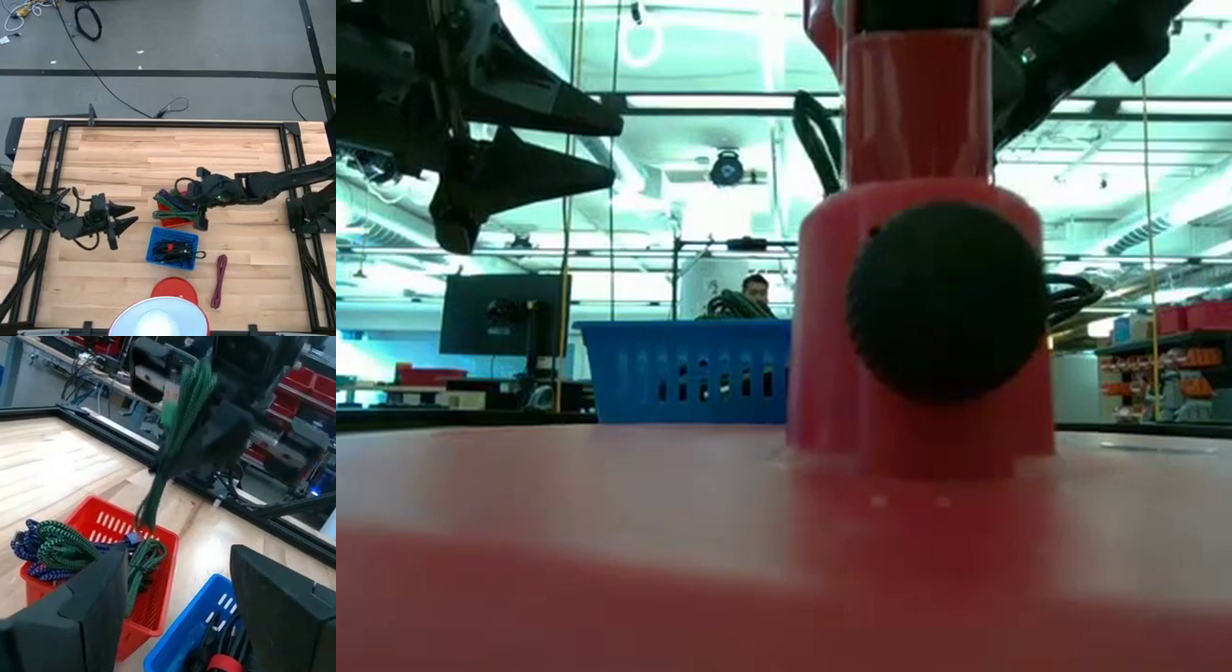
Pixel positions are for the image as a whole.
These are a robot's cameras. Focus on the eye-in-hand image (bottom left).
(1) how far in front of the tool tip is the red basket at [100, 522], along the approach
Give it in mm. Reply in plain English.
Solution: The forward offset of the red basket at [100, 522] from the gripper's fingertips along the approach axis is 224mm.
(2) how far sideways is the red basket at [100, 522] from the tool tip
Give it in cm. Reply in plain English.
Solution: Measured sideways from the fingers, the position of the red basket at [100, 522] is 7.0cm left.
